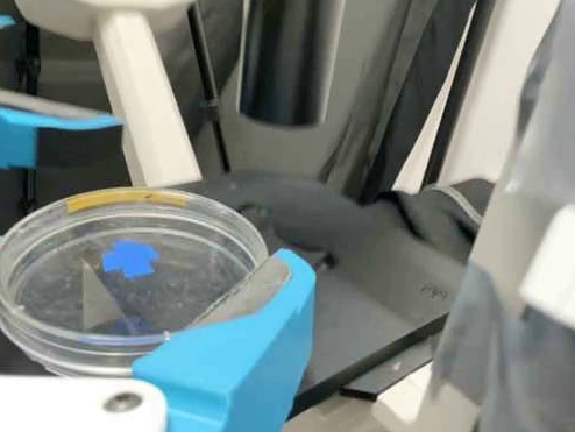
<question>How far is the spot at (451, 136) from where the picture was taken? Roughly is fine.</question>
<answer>Roughly 42 inches from the viewpoint.</answer>
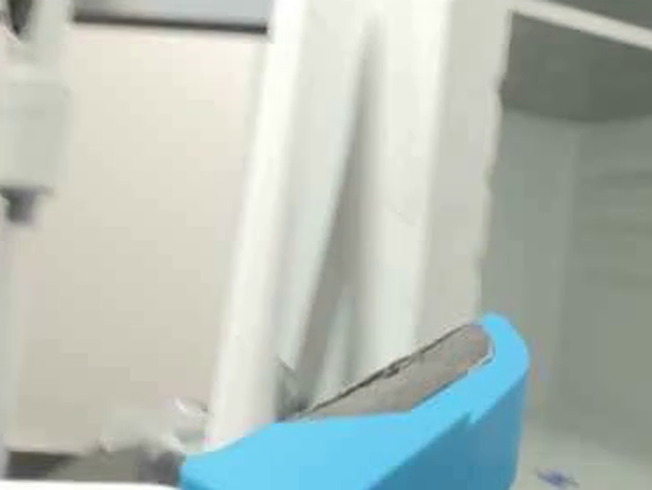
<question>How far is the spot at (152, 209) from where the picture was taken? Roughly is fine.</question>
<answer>Roughly 49 inches from the viewpoint.</answer>
